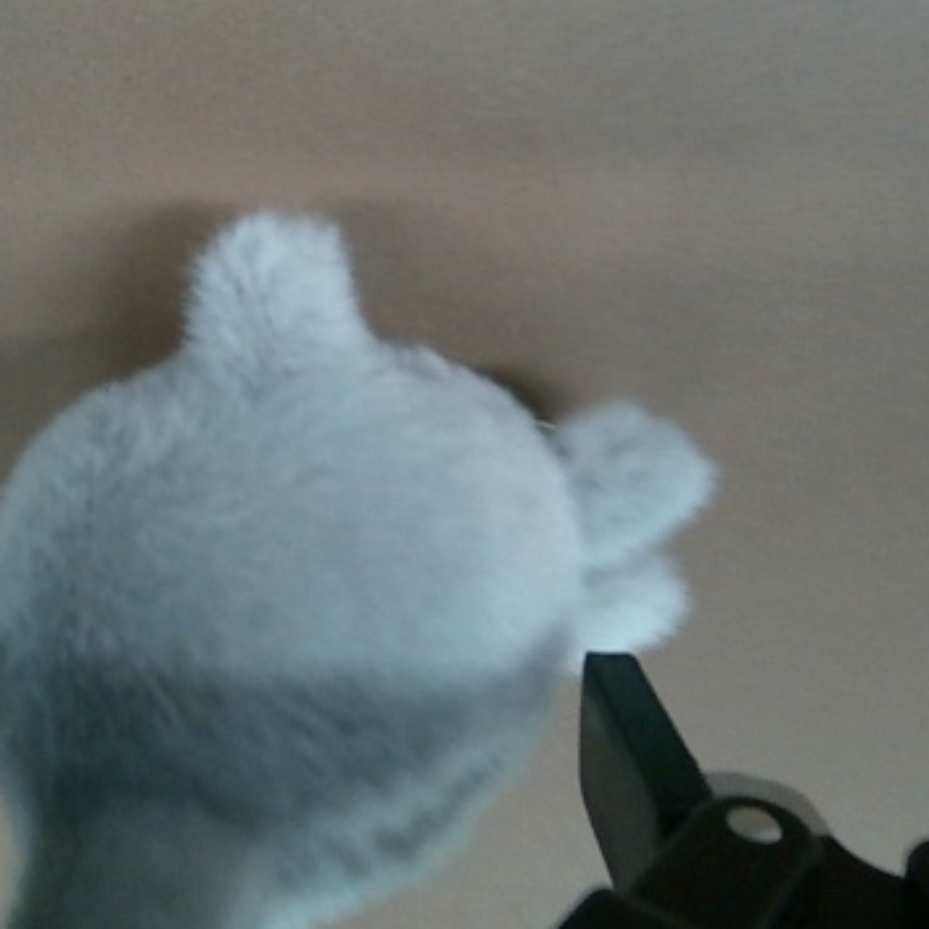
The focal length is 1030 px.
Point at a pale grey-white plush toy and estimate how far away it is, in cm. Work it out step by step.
Position in the image: (283, 550)
Endpoints: (49, 426), (479, 808)
Size in the image = √((479 - 49)² + (808 - 426)²) = 575 px
Actual size ≈ 7.4 cm
Distance = focal length · actual size / size in the image = 1030 · 7.4 / 575 = 13.3 cm
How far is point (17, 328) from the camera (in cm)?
16.5
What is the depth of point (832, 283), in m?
0.18
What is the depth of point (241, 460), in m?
0.13
